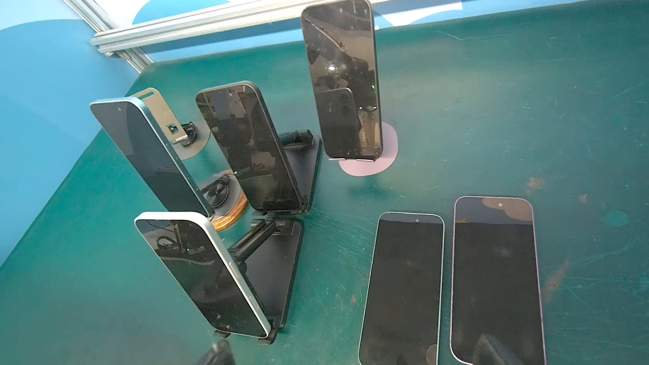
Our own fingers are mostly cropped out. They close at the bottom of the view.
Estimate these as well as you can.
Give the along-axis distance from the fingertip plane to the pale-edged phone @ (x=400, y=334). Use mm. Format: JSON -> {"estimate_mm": 115}
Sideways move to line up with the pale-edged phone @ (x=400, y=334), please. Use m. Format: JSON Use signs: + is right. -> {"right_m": 0.051}
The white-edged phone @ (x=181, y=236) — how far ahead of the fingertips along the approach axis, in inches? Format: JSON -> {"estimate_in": 4.7}
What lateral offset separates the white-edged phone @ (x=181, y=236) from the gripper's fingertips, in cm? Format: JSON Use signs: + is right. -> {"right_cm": -12.8}
